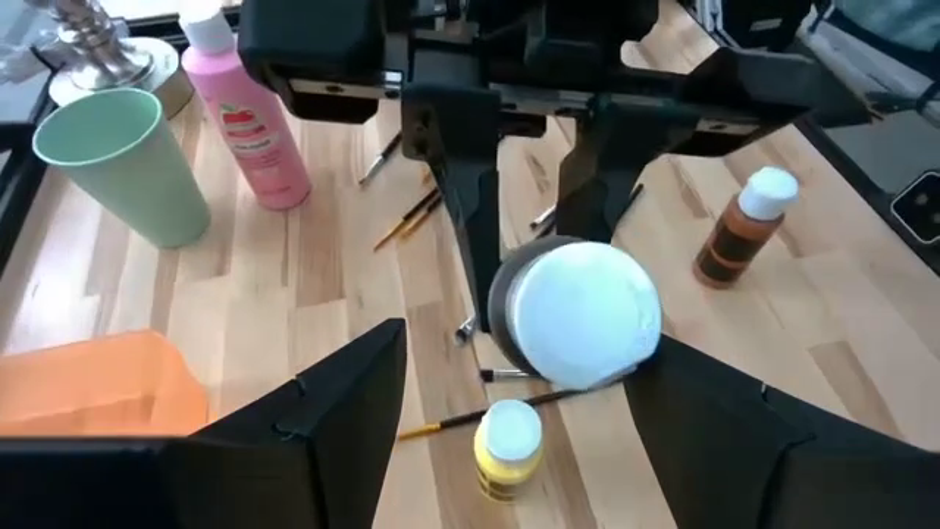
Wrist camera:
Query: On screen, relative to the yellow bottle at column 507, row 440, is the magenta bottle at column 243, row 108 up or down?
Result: up
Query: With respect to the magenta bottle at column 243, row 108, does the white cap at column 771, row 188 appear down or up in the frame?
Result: down
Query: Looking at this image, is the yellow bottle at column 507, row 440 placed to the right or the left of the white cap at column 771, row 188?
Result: left
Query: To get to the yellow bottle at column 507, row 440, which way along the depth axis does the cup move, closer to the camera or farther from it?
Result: closer
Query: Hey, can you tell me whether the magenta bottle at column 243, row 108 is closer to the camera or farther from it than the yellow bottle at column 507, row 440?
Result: farther
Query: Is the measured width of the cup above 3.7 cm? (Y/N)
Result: Y
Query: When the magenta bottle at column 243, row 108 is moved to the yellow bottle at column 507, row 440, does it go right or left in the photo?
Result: right
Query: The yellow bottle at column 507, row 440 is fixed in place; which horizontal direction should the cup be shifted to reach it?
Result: right
